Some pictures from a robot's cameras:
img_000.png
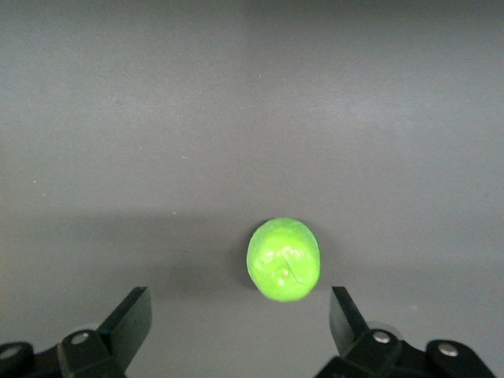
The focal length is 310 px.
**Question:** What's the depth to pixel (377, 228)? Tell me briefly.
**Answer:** The camera sees pixel (377, 228) at a depth of 32.8 cm.

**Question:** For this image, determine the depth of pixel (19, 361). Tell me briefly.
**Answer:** In camera coordinates, pixel (19, 361) has a depth of 9.5 cm.

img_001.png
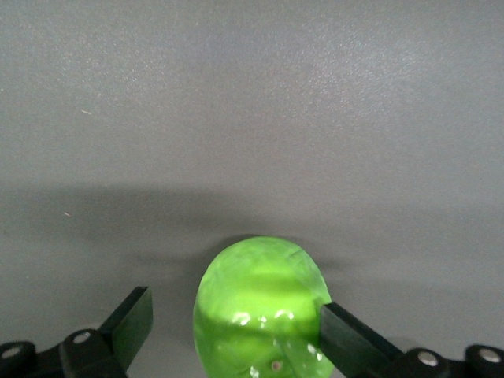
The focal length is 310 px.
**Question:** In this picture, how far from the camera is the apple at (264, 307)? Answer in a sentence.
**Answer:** The camera sees the apple at (264, 307) at a depth of 12.8 cm.

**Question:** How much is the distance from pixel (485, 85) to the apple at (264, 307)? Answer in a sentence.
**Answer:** As the crow flies, pixel (485, 85) to the apple at (264, 307) is 18.0 cm.

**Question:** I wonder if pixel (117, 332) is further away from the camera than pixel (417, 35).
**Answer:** No.

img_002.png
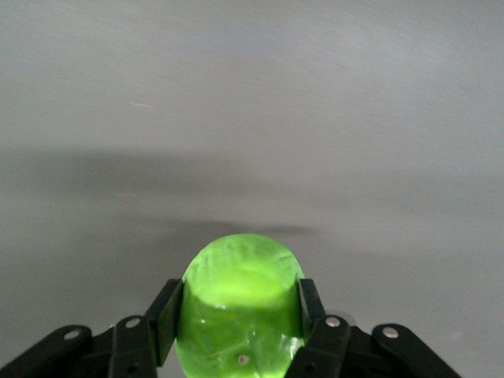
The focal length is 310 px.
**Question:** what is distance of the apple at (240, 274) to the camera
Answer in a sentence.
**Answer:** Along the camera's viewing axis, the apple at (240, 274) is 13.6 cm out.

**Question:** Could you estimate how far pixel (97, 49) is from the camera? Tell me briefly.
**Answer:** By my estimate, pixel (97, 49) is 18.4 cm from the camera.

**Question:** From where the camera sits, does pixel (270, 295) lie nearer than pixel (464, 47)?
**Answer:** Yes.

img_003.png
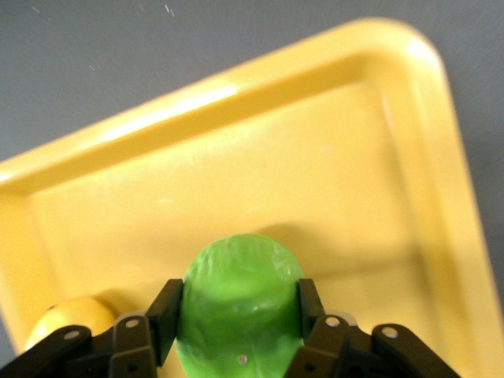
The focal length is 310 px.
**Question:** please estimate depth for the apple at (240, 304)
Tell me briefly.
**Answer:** The apple at (240, 304) sits 13.4 cm from the camera.

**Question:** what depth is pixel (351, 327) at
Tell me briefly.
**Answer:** Pixel (351, 327) has a depth from the camera of 11.6 cm.

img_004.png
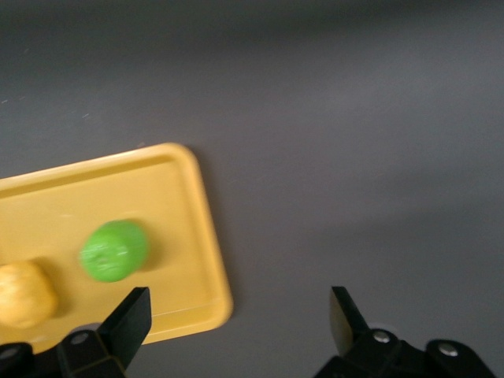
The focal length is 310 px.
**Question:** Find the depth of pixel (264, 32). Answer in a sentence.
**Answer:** From where the picture was taken, pixel (264, 32) is about 39.8 cm away.

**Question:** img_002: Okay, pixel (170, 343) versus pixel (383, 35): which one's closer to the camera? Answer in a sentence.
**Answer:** Looking at pixel (170, 343) and pixel (383, 35), the camera sits closer to pixel (170, 343).

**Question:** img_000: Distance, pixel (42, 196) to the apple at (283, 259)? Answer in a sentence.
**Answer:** Going straight from pixel (42, 196) to the apple at (283, 259) covers 27.6 cm.

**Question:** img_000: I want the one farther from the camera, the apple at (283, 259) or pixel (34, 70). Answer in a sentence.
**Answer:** Between the apple at (283, 259) and pixel (34, 70), the object deeper in the scene is pixel (34, 70).

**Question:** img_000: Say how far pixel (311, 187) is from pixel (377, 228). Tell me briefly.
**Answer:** distance from pixel (311, 187) to pixel (377, 228) is roughly 8.5 cm

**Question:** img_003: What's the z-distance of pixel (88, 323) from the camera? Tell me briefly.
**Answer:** Pixel (88, 323) sits 19.8 cm from the camera.

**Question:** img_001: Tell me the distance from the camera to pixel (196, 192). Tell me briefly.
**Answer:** In camera coordinates, pixel (196, 192) has a depth of 18.0 cm.

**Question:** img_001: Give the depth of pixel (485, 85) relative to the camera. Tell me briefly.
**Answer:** Pixel (485, 85) sits 17.8 cm from the camera.

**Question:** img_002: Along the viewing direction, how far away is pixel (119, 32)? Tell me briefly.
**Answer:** Looking through the camera, pixel (119, 32) is about 18.3 cm away.

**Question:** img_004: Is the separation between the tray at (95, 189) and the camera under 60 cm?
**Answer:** Yes.

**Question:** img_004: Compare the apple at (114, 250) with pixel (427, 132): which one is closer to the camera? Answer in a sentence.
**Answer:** Depth-wise, of the apple at (114, 250) and pixel (427, 132), the nearer is the apple at (114, 250).

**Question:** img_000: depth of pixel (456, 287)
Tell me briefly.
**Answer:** The z-distance from the camera to pixel (456, 287) is 33.3 cm.

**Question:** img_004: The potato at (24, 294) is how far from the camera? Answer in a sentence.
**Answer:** Along the camera's viewing axis, the potato at (24, 294) is 37.5 cm out.

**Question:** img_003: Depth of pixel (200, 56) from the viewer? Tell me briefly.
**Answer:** Along the camera's viewing axis, pixel (200, 56) is 19.0 cm out.

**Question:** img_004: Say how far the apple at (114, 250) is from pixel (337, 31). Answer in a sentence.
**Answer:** The vector from the apple at (114, 250) to pixel (337, 31) has a length of 39.9 cm.

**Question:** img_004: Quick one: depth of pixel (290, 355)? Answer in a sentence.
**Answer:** The distance from the camera to pixel (290, 355) comes out to 46.0 cm.

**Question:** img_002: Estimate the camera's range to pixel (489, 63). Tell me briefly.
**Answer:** The z-distance from the camera to pixel (489, 63) is 19.7 cm.

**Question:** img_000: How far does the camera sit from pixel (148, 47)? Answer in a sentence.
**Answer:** The estimated depth of pixel (148, 47) from the camera is 31.3 cm.

